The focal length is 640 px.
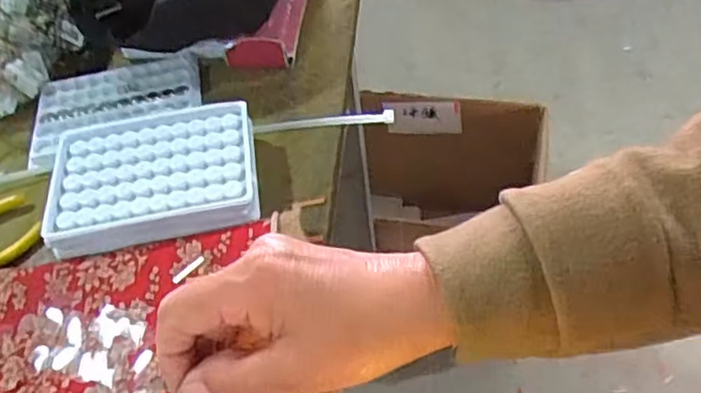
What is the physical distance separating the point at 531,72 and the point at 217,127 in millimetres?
1258

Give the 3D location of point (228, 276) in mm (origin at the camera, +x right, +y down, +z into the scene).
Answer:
(-51, 33, 267)

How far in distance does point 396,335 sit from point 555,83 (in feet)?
4.444

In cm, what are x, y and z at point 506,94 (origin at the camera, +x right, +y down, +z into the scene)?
(38.5, -25.3, 157.7)

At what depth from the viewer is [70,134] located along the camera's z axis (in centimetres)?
43.5

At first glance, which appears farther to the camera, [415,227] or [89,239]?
[415,227]

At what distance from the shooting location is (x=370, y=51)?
1.664 m

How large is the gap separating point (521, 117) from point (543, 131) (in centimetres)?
4.7

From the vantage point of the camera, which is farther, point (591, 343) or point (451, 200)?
point (451, 200)

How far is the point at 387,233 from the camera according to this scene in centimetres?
84.1

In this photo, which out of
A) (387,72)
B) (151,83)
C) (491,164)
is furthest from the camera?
(387,72)

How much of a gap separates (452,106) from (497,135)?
0.099 m

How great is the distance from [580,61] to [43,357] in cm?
144.1

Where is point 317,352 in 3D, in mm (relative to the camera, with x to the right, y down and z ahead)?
(-14, 67, 272)

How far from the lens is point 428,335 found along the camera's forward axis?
0.280 metres

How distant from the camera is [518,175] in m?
1.148

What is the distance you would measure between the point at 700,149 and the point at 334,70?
27.9 cm

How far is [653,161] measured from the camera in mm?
306

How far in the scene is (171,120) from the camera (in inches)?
17.18

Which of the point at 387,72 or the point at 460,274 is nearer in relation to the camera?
the point at 460,274

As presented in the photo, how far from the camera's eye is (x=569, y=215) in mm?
278

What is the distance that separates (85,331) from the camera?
0.360m

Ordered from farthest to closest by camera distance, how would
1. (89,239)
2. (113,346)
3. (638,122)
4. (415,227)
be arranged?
(638,122) > (415,227) > (89,239) > (113,346)
